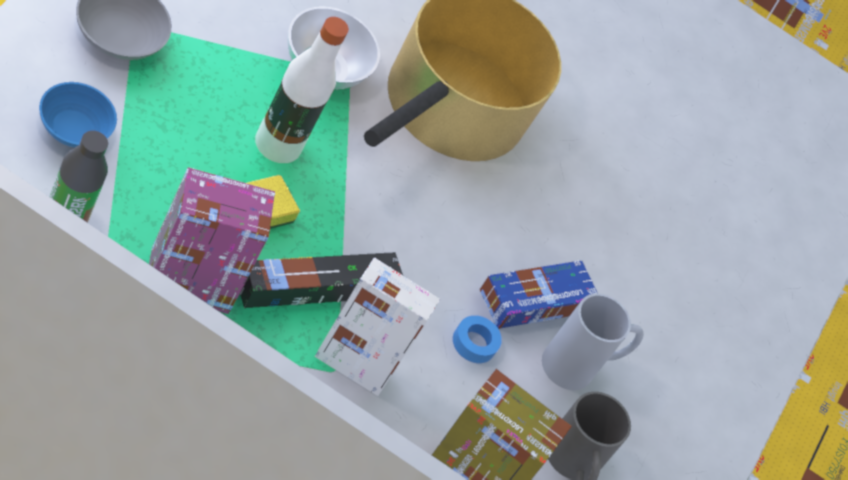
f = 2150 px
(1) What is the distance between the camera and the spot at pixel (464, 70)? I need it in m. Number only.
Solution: 2.86
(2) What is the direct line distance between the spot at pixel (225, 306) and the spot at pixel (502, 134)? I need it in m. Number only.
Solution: 0.46
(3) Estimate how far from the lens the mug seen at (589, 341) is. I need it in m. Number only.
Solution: 2.54
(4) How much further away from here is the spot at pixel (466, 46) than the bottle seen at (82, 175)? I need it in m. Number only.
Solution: 0.48
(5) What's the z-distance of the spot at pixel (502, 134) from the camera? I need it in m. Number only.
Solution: 2.74
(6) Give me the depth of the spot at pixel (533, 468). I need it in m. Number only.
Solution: 2.37
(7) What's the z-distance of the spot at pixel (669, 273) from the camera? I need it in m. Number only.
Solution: 2.78
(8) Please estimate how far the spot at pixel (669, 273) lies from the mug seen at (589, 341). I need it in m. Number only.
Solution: 0.28
